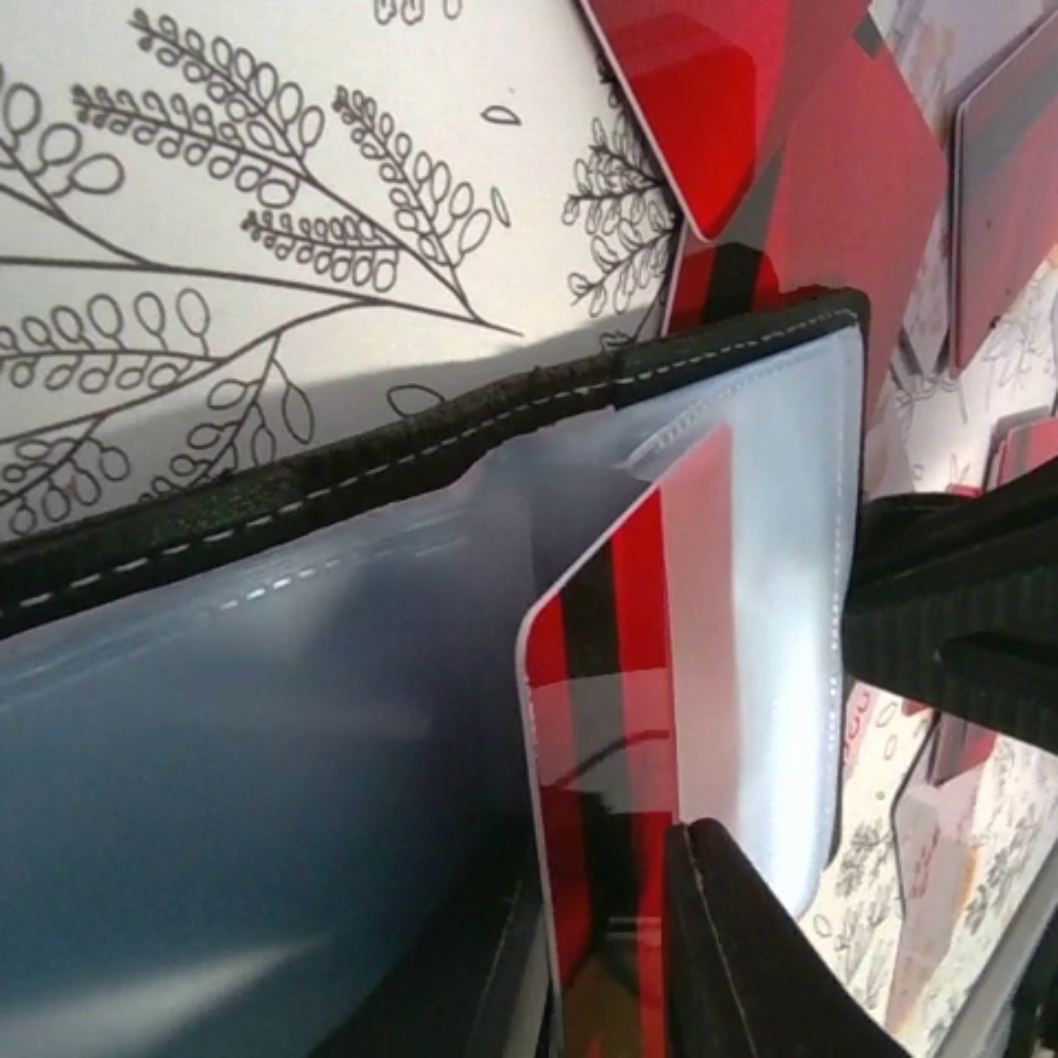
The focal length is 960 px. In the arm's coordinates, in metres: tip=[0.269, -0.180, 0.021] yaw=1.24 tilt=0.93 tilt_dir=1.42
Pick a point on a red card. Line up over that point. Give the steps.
Red card: at (717, 60)
Going straight down, the gripper lands at: (613, 871)
Gap right in the image: about 0.037 m
Gap up in the image: about 0.079 m
Image right, in the arm's axes = (cos(yaw), sin(yaw)) = (cos(1.24), sin(1.24)) = (0.325, 0.946)
Image up, in the arm's axes = (-sin(yaw), cos(yaw)) = (-0.946, 0.325)
Move = gap right * image right + gap up * image up = 0.037 * (0.325, 0.946) + 0.079 * (-0.946, 0.325) = (-0.063, 0.061) m
Target = tip + move = (0.269, -0.180) + (-0.063, 0.061) = (0.206, -0.119) m
Distance to move = sqrt((-0.063)^2 + 0.061^2) = 0.088 m
Lined up already (within 0.02 m)? 0.088 >= 0.02, so no
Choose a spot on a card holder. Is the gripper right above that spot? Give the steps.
Card holder: at (93, 827)
Going straight down, the gripper lands at: (613, 871)
Gap right in the image: about -0.043 m
Gap up in the image: about 0.022 m
Image right, in the arm's axes = (cos(yaw), sin(yaw)) = (cos(1.24), sin(1.24)) = (0.325, 0.946)
Image up, in the arm's axes = (-sin(yaw), cos(yaw)) = (-0.946, 0.325)
Move = gap right * image right + gap up * image up = -0.043 * (0.325, 0.946) + 0.022 * (-0.946, 0.325) = (-0.035, -0.034) m
Target = tip + move = (0.269, -0.180) + (-0.035, -0.034) = (0.234, -0.214) m
Distance to move = sqrt((-0.035)^2 + (-0.034)^2) = 0.049 m
Lined up (within 0.02 m)? 0.049 >= 0.02, so no
